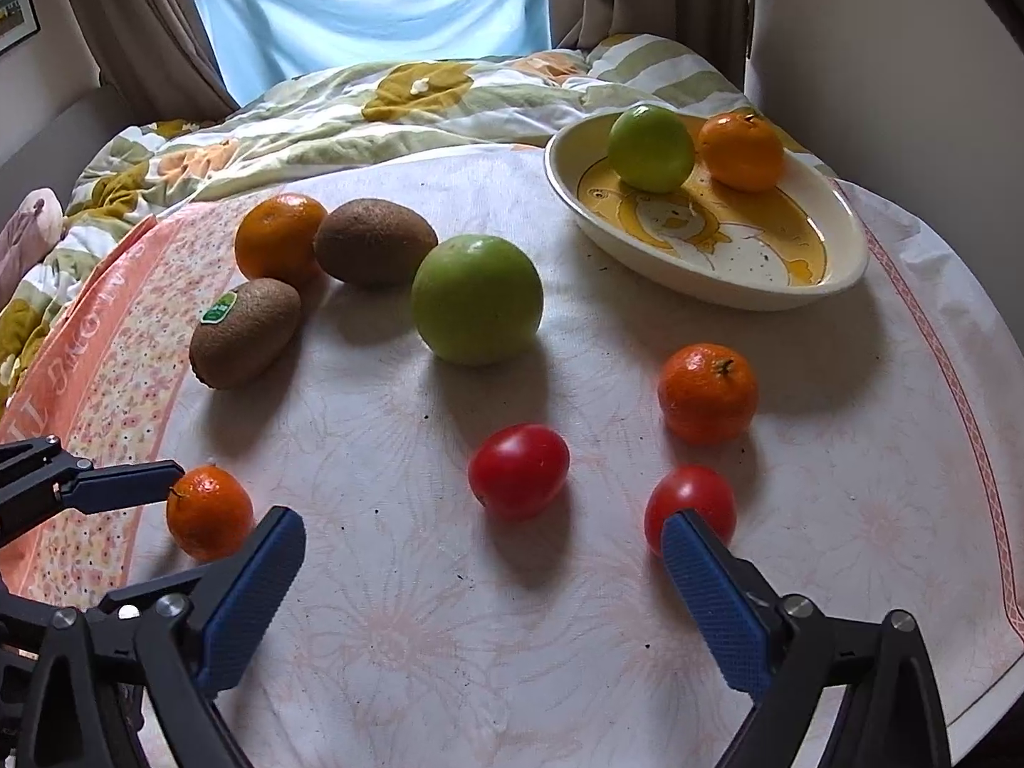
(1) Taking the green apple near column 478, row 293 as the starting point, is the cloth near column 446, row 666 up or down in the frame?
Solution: down
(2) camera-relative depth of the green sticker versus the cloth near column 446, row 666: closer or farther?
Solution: farther
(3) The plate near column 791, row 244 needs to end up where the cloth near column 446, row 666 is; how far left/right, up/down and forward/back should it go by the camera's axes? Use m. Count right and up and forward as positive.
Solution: -0.194, -0.174, -0.080
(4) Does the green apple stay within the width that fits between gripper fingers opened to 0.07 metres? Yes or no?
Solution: Yes.
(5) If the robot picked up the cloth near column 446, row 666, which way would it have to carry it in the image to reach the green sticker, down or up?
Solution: up
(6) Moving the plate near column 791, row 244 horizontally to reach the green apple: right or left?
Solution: left
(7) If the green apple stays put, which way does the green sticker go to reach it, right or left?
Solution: right
